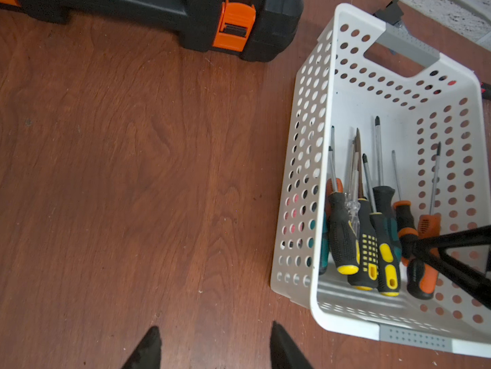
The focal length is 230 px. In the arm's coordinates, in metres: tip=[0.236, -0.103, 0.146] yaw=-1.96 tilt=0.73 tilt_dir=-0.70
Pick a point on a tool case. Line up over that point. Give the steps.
Tool case: pixel (427, 106)
Spot straight below the gripper: (178, 291)
Gap right in the picture ≈ 0.334 m
Gap up in the picture ≈ 0.220 m
Picture right, in the arm's axes = (cos(yaw), sin(yaw)) = (cos(-1.96), sin(-1.96)) = (-0.379, -0.925)
Picture up, in the arm's axes = (-sin(yaw), cos(yaw)) = (0.925, -0.379)
Move = gap right × picture right + gap up × picture up = 0.334 × (-0.379, -0.925) + 0.220 × (0.925, -0.379) = (0.077, -0.392) m
Target = tip + move = (0.236, -0.103) + (0.077, -0.392) = (0.313, -0.495) m
Length of the move = √(0.077² + (-0.392)²) = 0.399 m
Lined up before moving (within 0.02 m)? 0.399 ≥ 0.02, so no
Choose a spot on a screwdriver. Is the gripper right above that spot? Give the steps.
Screwdriver: pixel (388, 278)
Spot straight below the gripper: (178, 291)
Gap right in the picture ≈ 0.211 m
Gap up in the picture ≈ 0.009 m
Picture right, in the arm's axes = (cos(yaw), sin(yaw)) = (cos(-1.96), sin(-1.96)) = (-0.379, -0.925)
Picture up, in the arm's axes = (-sin(yaw), cos(yaw)) = (0.925, -0.379)
Move = gap right × picture right + gap up × picture up = 0.211 × (-0.379, -0.925) + 0.009 × (0.925, -0.379) = (-0.072, -0.199) m
Target = tip + move = (0.236, -0.103) + (-0.072, -0.199) = (0.164, -0.302) m
Length of the move = √((-0.072)² + (-0.199)²) = 0.212 m
Lined up (within 0.02 m)? 0.212 ≥ 0.02, so no
